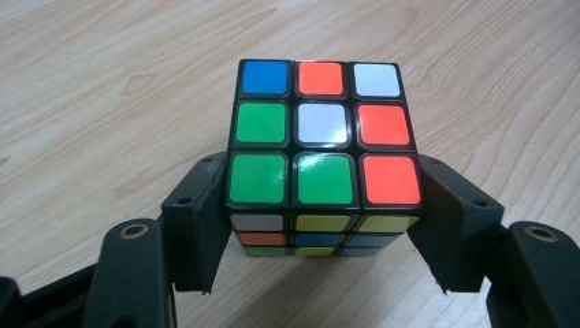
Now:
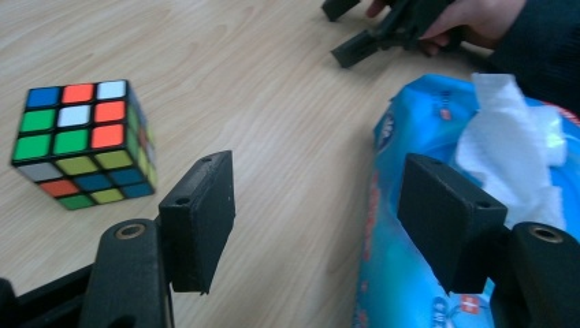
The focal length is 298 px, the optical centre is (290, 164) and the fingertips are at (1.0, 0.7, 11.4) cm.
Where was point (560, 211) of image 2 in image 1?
out of view
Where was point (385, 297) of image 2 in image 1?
out of view
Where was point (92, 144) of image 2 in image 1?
[363, 194]
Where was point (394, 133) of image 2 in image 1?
out of view
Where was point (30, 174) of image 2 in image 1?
[239, 223]
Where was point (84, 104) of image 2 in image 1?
[334, 102]
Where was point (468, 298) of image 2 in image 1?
out of view
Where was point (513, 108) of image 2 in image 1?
out of view
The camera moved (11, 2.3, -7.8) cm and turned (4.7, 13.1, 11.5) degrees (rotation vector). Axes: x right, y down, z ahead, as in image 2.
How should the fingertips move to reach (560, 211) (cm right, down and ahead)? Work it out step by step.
Match in image 1: out of view, so can't triangulate
Depth ~ 12.8 cm
Right of the camera = (x - centre x) * depth / focal length = (560 - 290) * 12.8 / 298 = 11.6 cm
Down from the camera = (y - centre y) * depth / focal length = (211 - 164) * 12.8 / 298 = 2.0 cm
Offset = (right, down, depth) - fingertips = (11.6, 2.0, 12.8) - (1.0, 0.7, 11.4) = (10.6, 1.3, 1.4) cm
Would the fingertips close on that exact spot? no
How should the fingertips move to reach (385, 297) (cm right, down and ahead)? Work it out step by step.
Match in image 1: out of view, so can't triangulate
Depth ~ 14.0 cm
Right of the camera = (x - centre x) * depth / focal length = (385 - 290) * 14.0 / 298 = 4.5 cm
Down from the camera = (y - centre y) * depth / focal length = (297 - 164) * 14.0 / 298 = 6.2 cm
Offset = (right, down, depth) - fingertips = (4.5, 6.2, 14.0) - (1.0, 0.7, 11.4) = (3.5, 5.5, 2.6) cm
Would the fingertips close on that exact spot? no
